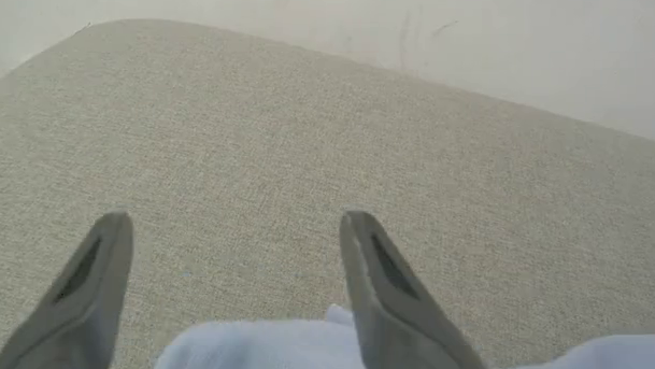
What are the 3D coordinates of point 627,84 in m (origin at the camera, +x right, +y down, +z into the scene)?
(0.303, -0.102, 0.574)

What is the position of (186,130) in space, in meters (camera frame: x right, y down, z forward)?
(-0.088, -0.034, 0.323)

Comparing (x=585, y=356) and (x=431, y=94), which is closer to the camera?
(x=585, y=356)

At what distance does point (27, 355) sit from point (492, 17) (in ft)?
1.882

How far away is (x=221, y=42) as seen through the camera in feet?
1.486

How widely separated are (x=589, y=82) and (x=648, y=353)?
1.424ft

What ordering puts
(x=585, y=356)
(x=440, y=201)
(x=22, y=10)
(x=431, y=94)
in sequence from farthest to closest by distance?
(x=22, y=10) → (x=431, y=94) → (x=440, y=201) → (x=585, y=356)

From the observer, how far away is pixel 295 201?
28.2 cm

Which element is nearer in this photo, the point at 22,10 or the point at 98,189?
the point at 98,189

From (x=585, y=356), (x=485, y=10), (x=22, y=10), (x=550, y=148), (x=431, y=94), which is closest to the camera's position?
(x=585, y=356)

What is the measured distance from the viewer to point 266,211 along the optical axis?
0.273 meters

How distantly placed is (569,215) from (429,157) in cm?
8.4

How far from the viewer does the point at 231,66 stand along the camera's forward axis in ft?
1.344

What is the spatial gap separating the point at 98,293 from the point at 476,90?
58.2 centimetres

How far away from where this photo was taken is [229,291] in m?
0.229

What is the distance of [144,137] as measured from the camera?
0.312 m

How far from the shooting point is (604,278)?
0.900 ft

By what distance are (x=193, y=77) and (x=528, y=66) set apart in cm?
37.2

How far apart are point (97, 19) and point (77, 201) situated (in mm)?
506

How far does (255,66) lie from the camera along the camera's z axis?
1.363ft

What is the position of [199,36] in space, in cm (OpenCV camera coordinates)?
(-11.5, -13.3, 46.3)

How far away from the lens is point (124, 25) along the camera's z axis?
486mm
